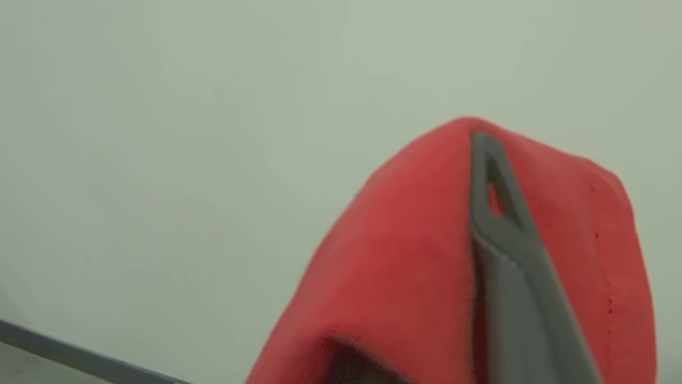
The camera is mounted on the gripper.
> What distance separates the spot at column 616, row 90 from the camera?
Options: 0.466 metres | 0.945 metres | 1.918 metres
0.466 metres
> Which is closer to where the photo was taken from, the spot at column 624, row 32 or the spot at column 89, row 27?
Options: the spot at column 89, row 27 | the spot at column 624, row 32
the spot at column 624, row 32
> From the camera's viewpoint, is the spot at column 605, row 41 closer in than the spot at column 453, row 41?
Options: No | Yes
Yes
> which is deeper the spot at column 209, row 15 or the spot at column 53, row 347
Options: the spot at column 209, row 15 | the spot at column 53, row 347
the spot at column 53, row 347
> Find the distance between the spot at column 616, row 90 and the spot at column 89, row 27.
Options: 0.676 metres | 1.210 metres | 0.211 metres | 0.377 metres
0.676 metres
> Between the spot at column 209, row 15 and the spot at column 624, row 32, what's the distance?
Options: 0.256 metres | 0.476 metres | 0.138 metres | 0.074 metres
0.476 metres
